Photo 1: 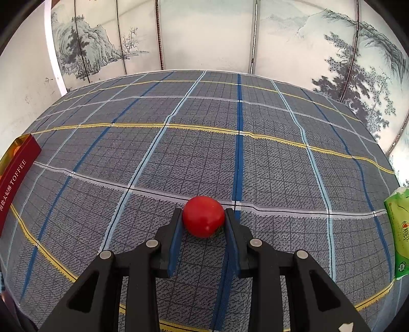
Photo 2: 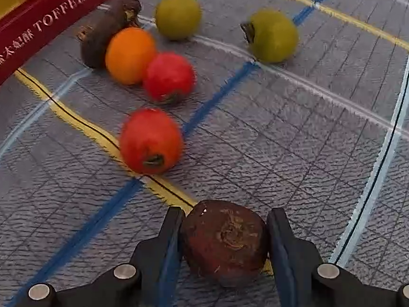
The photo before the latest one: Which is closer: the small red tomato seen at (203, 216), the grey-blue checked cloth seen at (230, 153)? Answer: the small red tomato
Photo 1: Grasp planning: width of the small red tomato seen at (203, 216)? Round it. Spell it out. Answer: three centimetres
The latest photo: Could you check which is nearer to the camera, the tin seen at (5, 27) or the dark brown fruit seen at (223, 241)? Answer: the dark brown fruit
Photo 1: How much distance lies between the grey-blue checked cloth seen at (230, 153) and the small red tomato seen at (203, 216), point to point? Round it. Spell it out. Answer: nine centimetres
